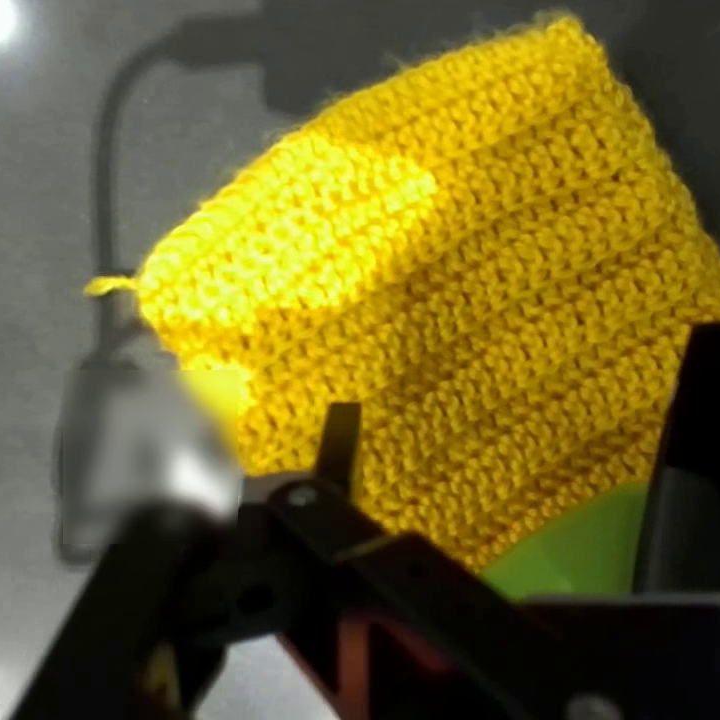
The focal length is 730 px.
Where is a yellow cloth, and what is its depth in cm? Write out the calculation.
Pixel: (453, 268)
Edge pixels: (241, 458), (670, 169)
Size in the image = √((670 - 241)² + (458 - 169)²) = 517 px
Actual size ≈ 16.3 cm
Depth = focal length × actual size / size in the image = 730 × 16.3 / 517 = 23.0 cm
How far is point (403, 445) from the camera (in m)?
0.224
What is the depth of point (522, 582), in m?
0.169
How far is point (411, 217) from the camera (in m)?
0.227
